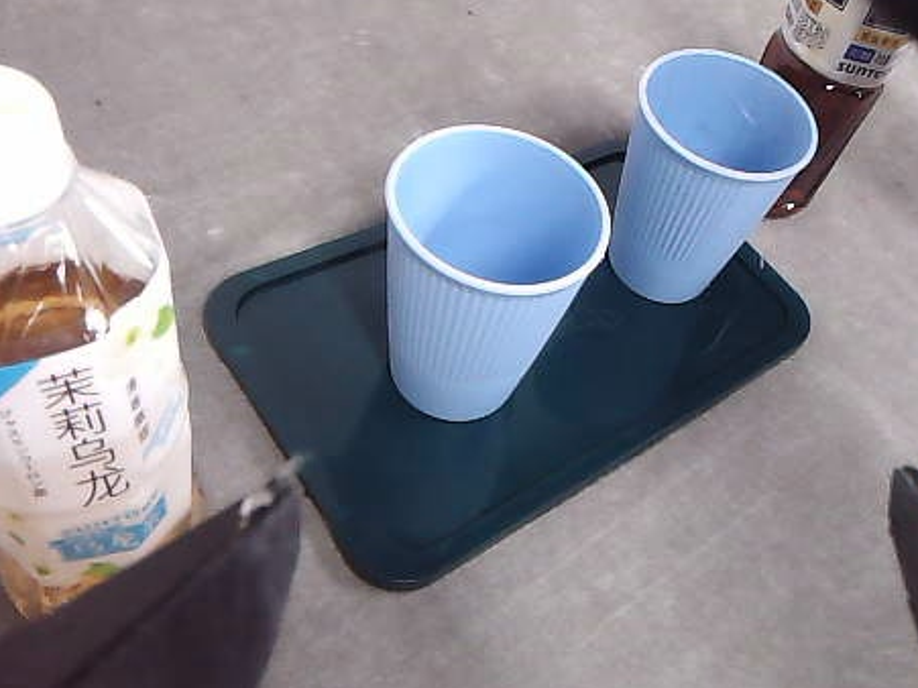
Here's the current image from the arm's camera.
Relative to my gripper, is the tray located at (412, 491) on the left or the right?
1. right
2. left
2
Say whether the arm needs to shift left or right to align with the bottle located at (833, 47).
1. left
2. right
2
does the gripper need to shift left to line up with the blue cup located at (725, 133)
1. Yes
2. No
2
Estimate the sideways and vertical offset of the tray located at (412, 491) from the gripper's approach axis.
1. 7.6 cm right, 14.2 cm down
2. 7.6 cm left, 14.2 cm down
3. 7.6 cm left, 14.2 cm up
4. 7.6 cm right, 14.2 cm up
2
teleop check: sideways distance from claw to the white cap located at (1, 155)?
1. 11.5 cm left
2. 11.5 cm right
1
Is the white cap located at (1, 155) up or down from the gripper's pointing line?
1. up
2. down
1
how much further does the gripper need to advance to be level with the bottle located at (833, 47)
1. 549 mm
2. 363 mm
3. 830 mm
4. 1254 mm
2
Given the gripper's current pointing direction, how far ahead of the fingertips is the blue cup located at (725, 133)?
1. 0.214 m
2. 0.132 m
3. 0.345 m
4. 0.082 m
3
